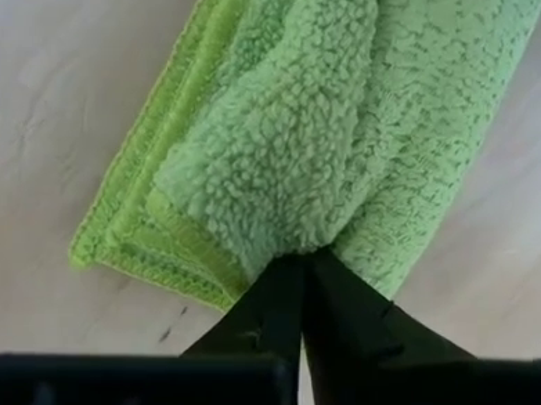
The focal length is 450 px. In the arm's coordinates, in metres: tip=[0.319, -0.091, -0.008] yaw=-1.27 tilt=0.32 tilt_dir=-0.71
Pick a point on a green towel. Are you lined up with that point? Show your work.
Green towel: at (306, 136)
Going straight down, the gripper lands at: (301, 269)
Error right in the image ≈ -0.003 m
Error up in the image ≈ 0.033 m
Image right, in the arm's axes = (cos(yaw), sin(yaw)) = (cos(-1.27), sin(-1.27)) = (0.296, -0.955)
Image up, in the arm's axes = (-sin(yaw), cos(yaw)) = (0.955, 0.296)
Move = error right × image right + error up × image up = -0.003 × (0.296, -0.955) + 0.033 × (0.955, 0.296) = (0.031, 0.013) m
New position = tip + move = (0.319, -0.091) + (0.031, 0.013) = (0.350, -0.078) m
Distance to move = √(0.031² + 0.013²) = 0.034 m
Lined up (within 0.02 m)? 0.034 ≥ 0.02, so no
